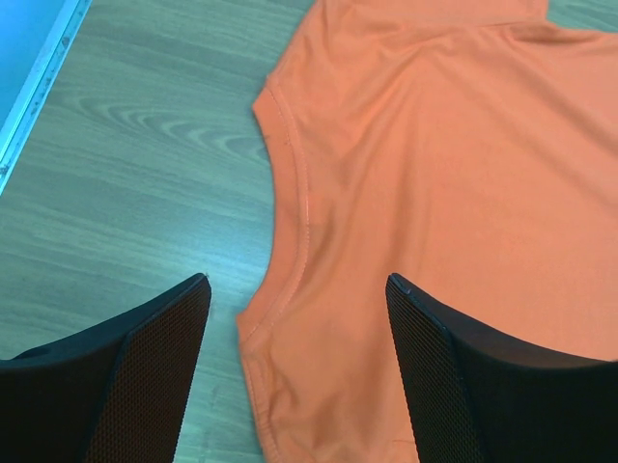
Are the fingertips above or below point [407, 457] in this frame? Above.
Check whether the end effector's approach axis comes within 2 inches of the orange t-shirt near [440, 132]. No.
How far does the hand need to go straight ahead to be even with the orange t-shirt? 7.7 inches.
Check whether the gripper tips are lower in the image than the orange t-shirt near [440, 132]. Yes.
